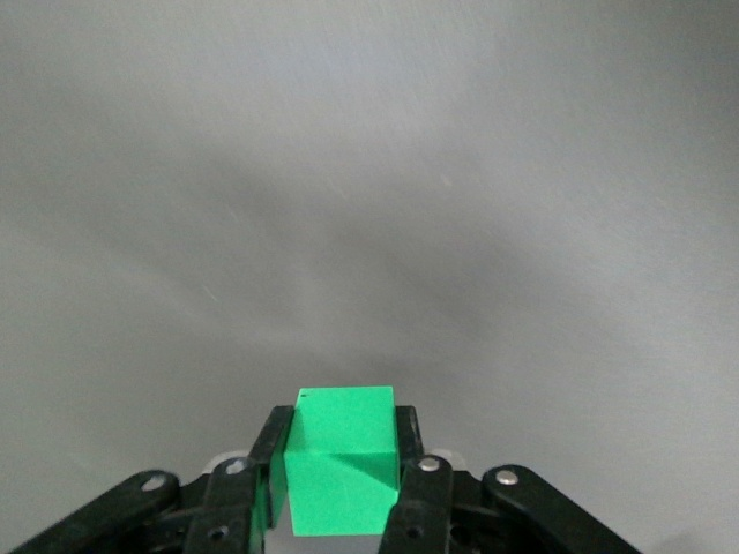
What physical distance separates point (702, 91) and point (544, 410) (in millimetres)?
173

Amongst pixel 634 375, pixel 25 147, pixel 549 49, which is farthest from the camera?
pixel 634 375

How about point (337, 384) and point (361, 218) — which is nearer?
point (361, 218)

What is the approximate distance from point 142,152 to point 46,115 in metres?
0.043

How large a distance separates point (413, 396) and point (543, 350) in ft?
0.247

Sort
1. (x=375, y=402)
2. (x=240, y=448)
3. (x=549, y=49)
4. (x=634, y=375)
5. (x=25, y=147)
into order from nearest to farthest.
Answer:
1. (x=375, y=402)
2. (x=549, y=49)
3. (x=25, y=147)
4. (x=634, y=375)
5. (x=240, y=448)

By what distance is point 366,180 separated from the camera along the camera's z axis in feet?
0.677

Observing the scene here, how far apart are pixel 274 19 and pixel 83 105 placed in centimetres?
9.4

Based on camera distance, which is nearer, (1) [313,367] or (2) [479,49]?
(2) [479,49]

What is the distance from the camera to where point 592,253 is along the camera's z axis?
0.217m

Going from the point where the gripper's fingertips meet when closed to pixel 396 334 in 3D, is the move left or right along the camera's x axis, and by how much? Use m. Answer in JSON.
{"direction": "right", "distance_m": 0.023}

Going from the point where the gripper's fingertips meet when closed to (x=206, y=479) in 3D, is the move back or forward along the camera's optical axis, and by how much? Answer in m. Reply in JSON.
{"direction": "back", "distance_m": 0.043}

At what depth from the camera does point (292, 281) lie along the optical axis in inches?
8.96

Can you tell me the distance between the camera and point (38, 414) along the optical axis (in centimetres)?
26.7

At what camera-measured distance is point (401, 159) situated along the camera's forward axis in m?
0.202

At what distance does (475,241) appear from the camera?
0.217 meters

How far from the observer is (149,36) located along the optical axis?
0.185 m

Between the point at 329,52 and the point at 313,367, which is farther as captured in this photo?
the point at 313,367

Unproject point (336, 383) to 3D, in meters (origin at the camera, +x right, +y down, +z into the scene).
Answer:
(-0.021, 0.057, 0.252)

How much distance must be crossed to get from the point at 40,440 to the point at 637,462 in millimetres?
367

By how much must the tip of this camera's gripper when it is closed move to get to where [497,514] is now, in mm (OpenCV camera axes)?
(39, -8, -60)

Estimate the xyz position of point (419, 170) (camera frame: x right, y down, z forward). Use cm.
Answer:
(2.1, -5.1, 20.4)

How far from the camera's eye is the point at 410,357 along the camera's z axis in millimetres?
243

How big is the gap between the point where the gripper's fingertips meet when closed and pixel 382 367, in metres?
0.085

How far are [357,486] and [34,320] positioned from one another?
20.9 cm

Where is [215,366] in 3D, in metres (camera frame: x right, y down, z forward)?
(-0.088, 0.047, 0.250)

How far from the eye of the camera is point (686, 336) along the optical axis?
0.234 m
